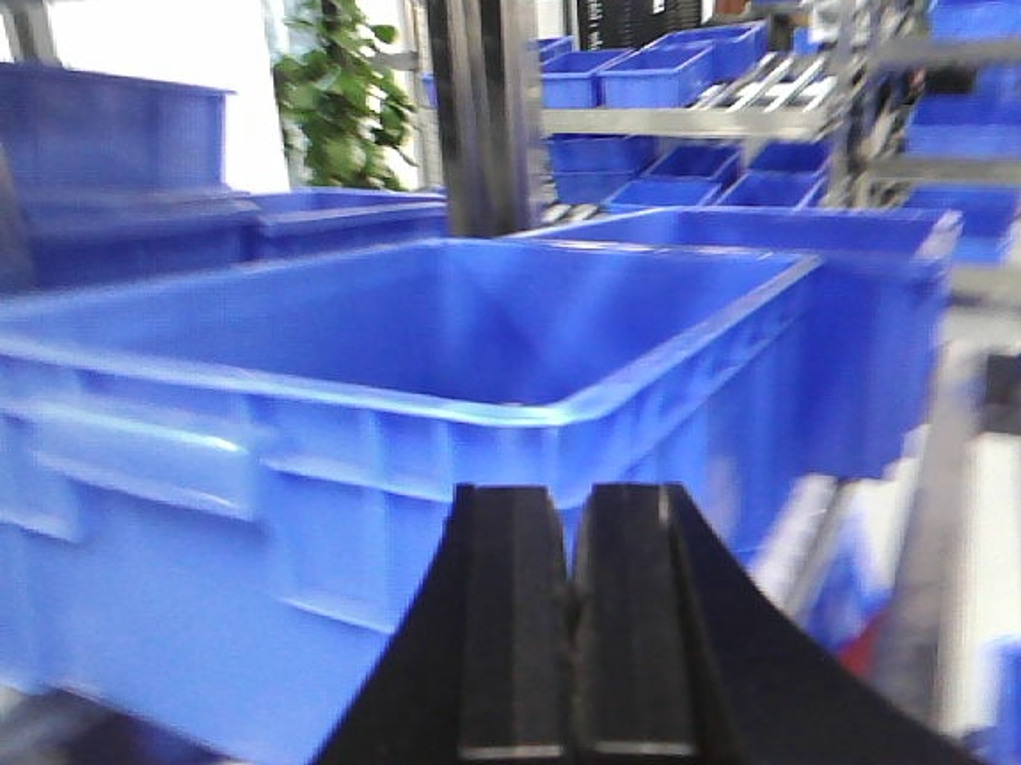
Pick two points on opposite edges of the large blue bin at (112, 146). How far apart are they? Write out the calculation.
Physical size ≈ 12.0 cm
Opposite edges: (112, 77), (112, 185)
Apparent size = 185 - 77 = 108 px
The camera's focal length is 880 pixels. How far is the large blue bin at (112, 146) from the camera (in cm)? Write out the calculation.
Depth = focal length * physical size / apparent size = 880 * 12.0 / 108 = 97.8 cm
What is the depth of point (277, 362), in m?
0.541
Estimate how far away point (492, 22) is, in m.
0.891
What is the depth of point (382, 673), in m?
0.079
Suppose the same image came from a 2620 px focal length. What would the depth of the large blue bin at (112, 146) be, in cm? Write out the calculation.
Depth = focal length * physical size / apparent size = 2620 * 12.0 / 108 = 291.1 cm
